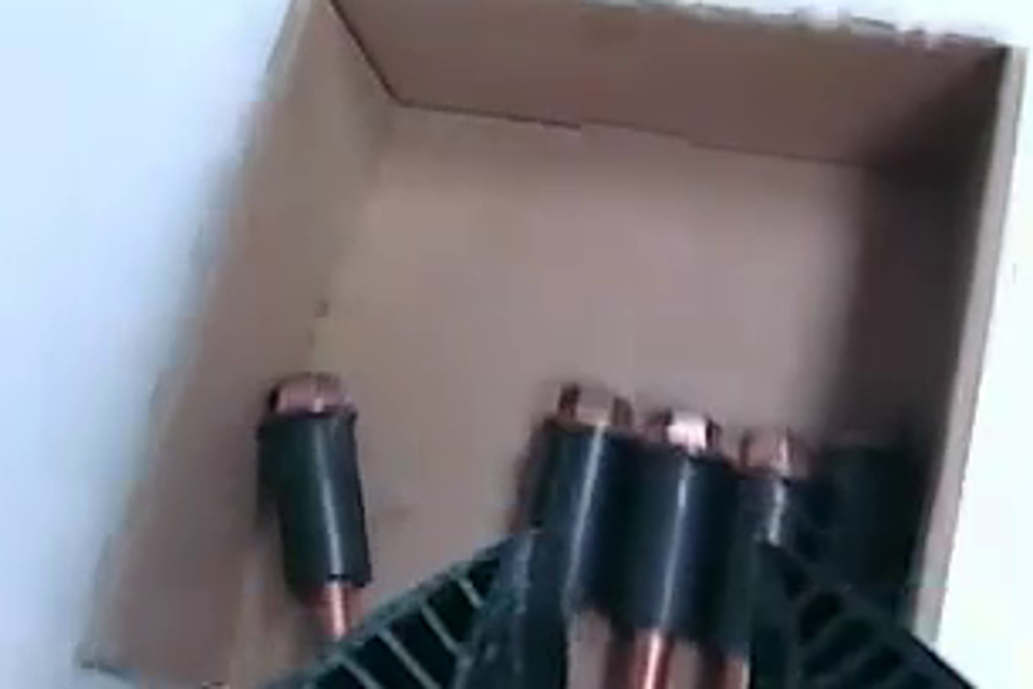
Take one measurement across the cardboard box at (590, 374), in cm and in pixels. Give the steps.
Real span ≈ 15.6 cm
Opposite edges: (194, 319), (966, 427)
Apparent span = √((966 − 194)² + (427 − 319)²) = 780 px
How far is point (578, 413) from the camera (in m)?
0.325
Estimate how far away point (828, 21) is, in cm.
30.5
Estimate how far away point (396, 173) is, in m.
0.365
